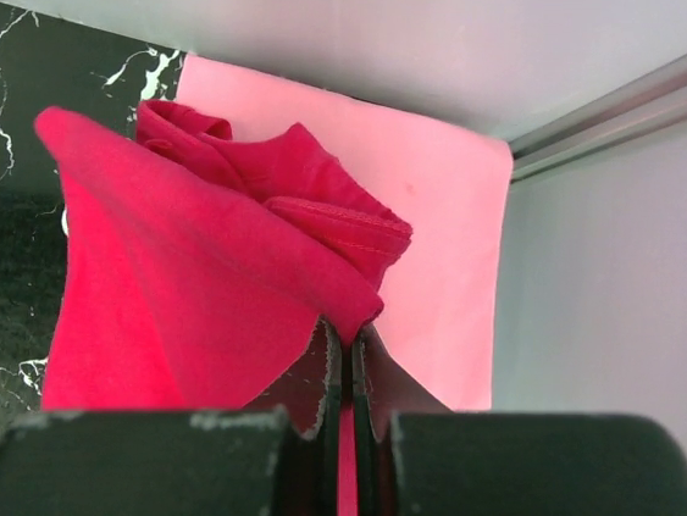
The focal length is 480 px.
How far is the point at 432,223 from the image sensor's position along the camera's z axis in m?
0.341

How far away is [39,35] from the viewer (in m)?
0.320

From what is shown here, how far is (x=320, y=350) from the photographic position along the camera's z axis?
0.112m

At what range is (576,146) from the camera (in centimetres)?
34.4

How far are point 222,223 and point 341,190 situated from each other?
4.4cm

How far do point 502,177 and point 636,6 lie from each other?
142 millimetres

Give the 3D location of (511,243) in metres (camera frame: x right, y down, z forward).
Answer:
(0.151, -0.013, 0.424)

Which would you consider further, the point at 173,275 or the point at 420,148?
the point at 420,148

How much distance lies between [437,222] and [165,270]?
212 mm

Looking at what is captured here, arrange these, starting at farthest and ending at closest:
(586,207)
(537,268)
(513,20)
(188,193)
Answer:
(537,268) → (586,207) → (513,20) → (188,193)

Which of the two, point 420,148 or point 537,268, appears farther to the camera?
point 537,268

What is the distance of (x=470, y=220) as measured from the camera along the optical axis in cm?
34.8

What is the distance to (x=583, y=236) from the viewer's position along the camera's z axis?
0.345 m

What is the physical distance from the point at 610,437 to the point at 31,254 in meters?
0.354

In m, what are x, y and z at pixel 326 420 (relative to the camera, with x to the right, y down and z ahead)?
(-0.003, 0.024, 0.072)

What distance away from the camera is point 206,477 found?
0.031 metres

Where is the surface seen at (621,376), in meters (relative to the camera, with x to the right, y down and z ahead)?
(0.175, 0.074, 0.293)

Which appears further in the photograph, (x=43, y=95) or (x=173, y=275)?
(x=43, y=95)

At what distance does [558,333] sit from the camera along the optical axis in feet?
1.156

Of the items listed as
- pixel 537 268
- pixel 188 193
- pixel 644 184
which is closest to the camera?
pixel 188 193

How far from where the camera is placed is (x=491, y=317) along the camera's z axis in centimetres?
34.2

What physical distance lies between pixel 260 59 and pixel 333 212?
0.756ft

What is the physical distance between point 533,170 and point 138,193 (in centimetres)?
32.6
